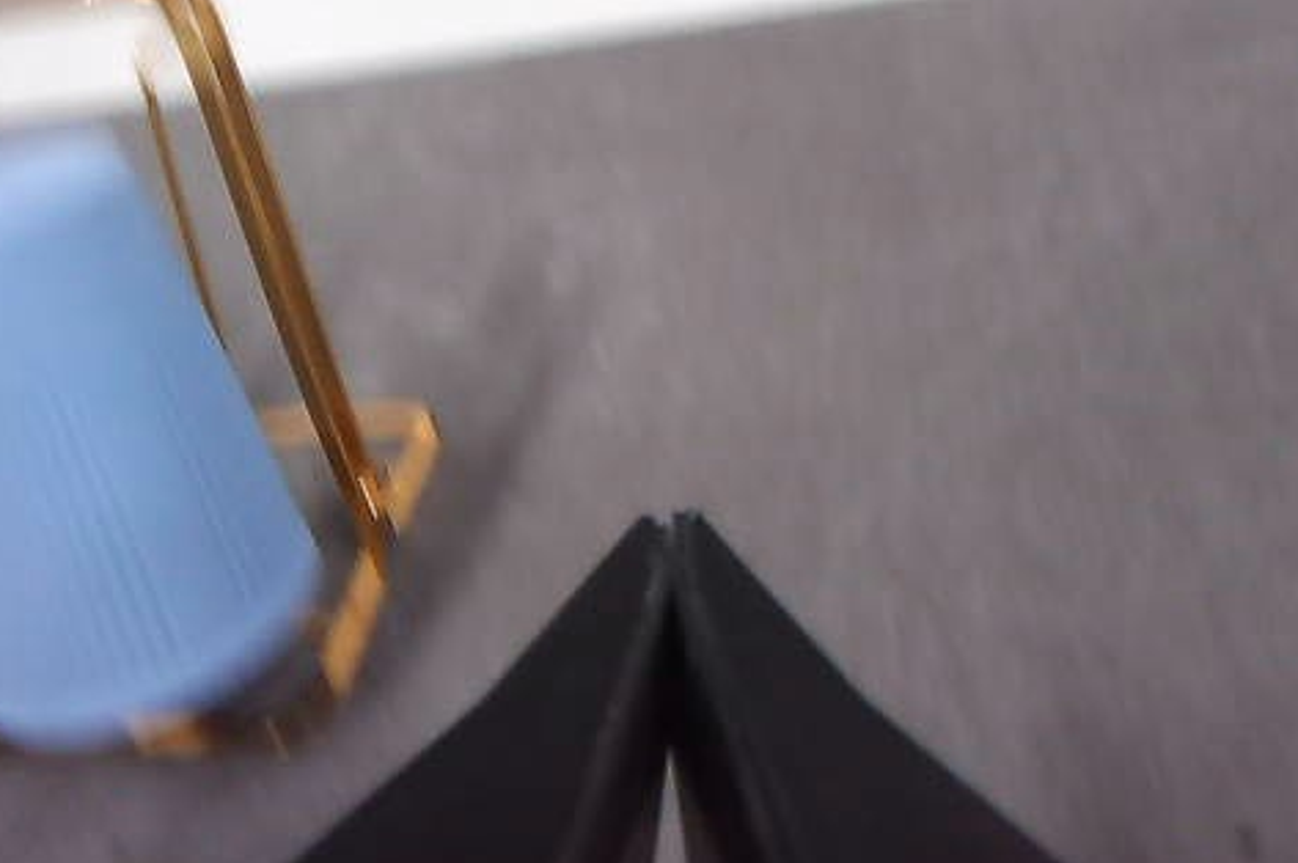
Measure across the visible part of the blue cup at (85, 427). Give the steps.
Actual span ≈ 12.7 cm
Opposite edges: (6, 143), (165, 712)
Span in the image = √((165 - 6)² + (712 - 143)²) = 591 px
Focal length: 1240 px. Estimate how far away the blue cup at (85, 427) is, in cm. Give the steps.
Depth = focal length × actual span / span in the image = 1240 × 12.7 / 591 = 26.6 cm
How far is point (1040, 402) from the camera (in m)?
0.373
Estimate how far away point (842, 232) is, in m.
0.485
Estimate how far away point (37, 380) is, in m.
0.248
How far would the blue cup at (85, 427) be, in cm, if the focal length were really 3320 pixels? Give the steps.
Depth = focal length × actual span / span in the image = 3320 × 12.7 / 591 = 71.3 cm
